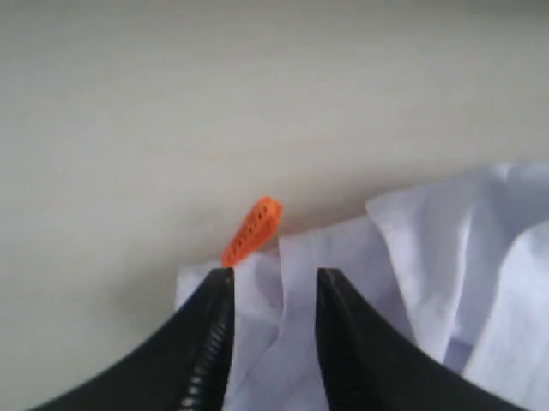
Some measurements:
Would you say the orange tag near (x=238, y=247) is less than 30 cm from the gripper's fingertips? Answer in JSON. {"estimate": true}
